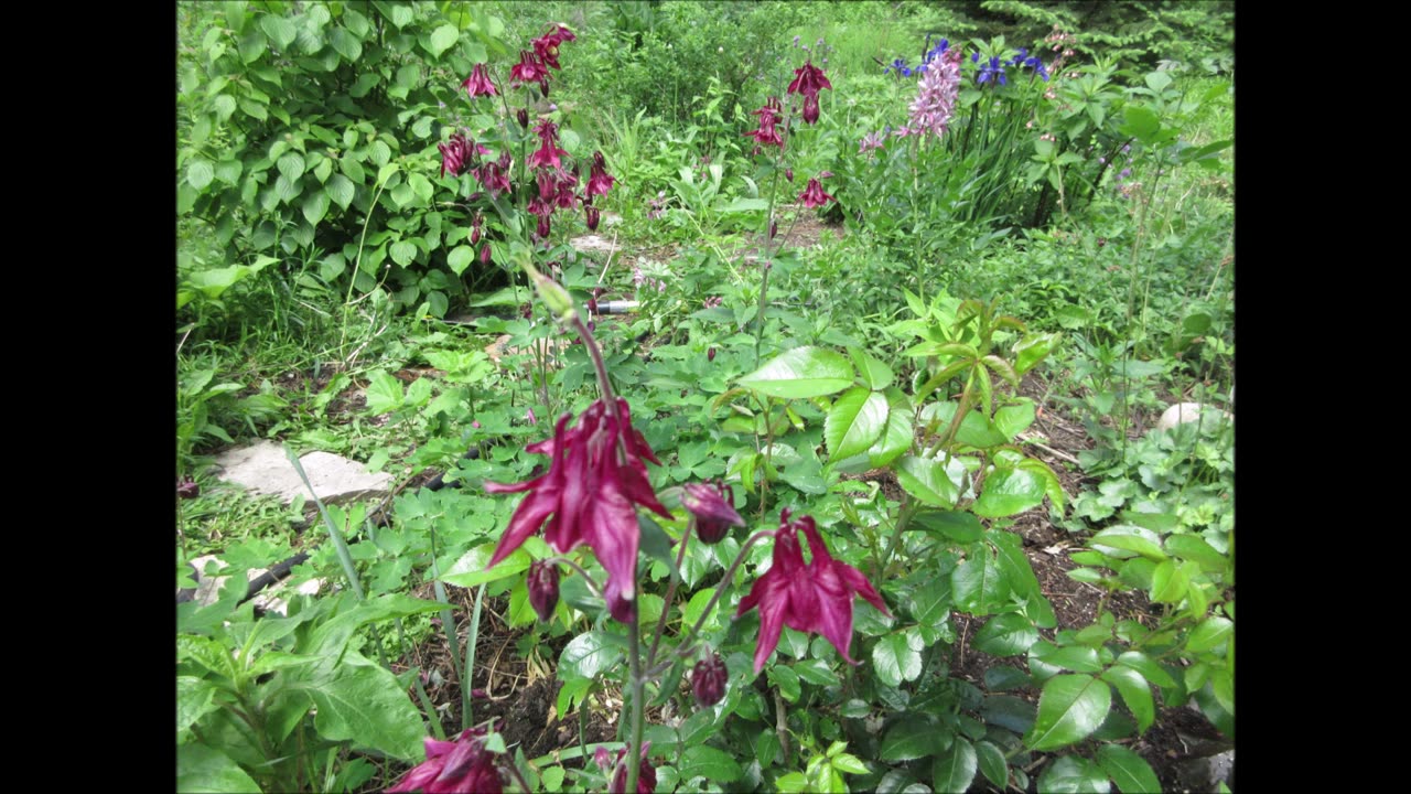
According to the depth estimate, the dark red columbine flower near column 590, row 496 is 9.8 inches from the camera.
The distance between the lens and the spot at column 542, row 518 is 9.9 inches.
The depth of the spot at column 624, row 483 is 10.0 inches.
